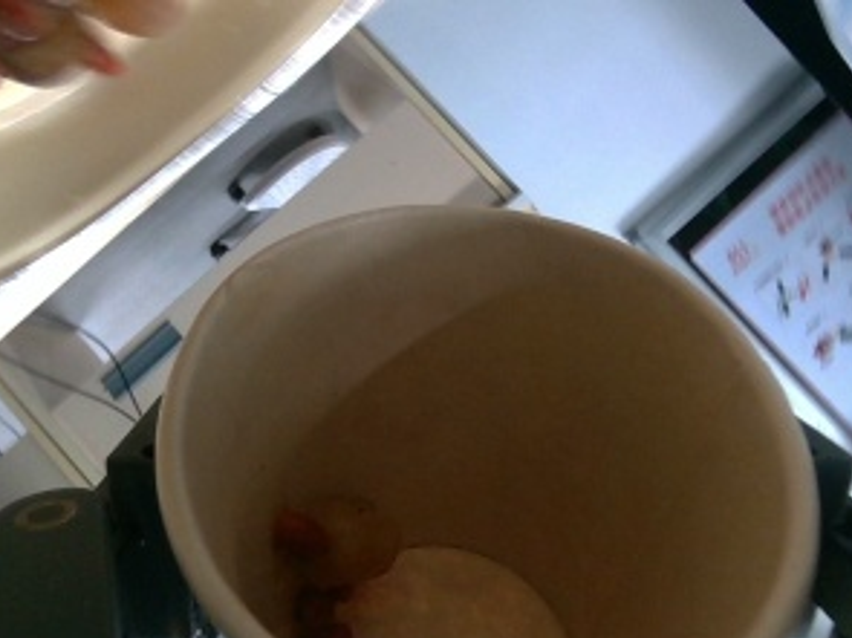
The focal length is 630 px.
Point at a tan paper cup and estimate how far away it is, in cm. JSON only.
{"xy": [451, 365], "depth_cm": 11.9}
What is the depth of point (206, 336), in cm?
7.6
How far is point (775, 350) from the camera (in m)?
1.40
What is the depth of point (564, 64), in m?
1.46
